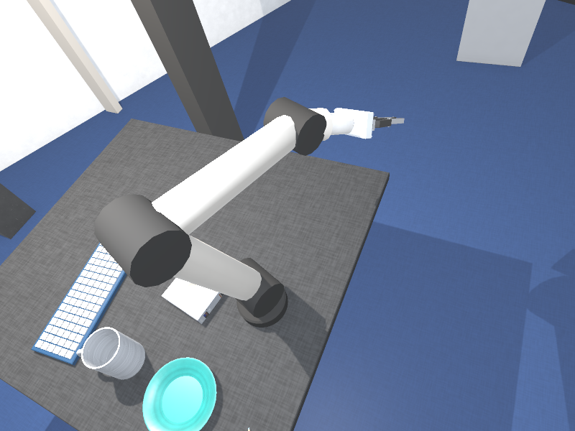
- Please compute the straight-line distance between the plate at (180, 396) and the point at (190, 199). Report lengths in centimeters.
- Roughly 48.9 centimeters in a straight line.
- Estimate depth: the plate at (180, 396). Report lengths in centimeters.
- Roughly 78.4 centimeters from the viewpoint.
- Can you tell me which is farther away, the point at (190, 199) or the keyboard at (81, 308)?
- I'd go with the keyboard at (81, 308).
